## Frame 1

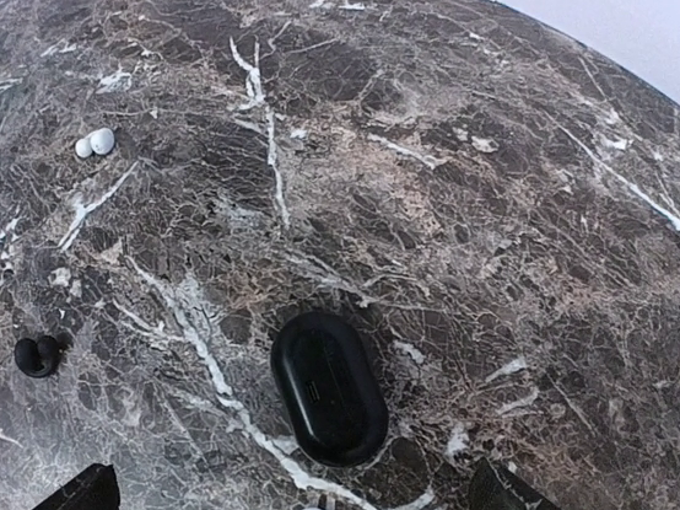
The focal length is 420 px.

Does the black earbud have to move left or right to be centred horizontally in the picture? right
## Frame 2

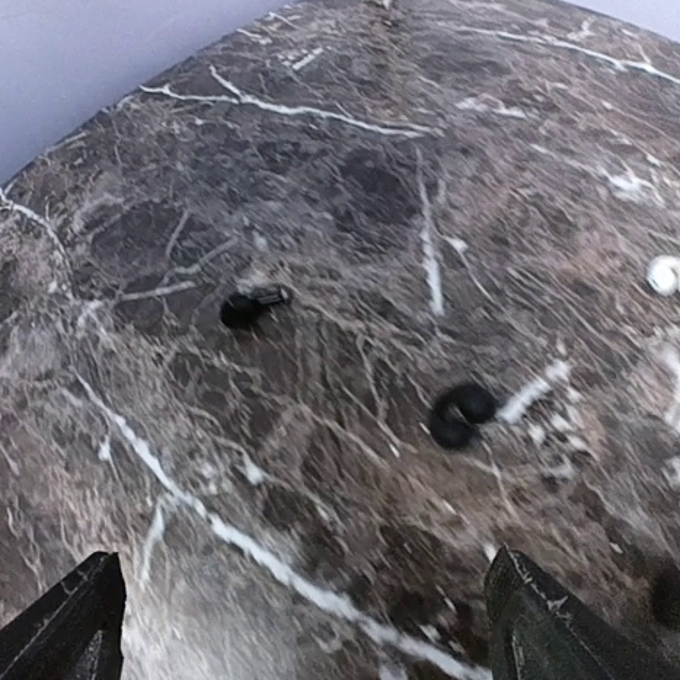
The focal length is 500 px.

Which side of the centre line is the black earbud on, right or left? right
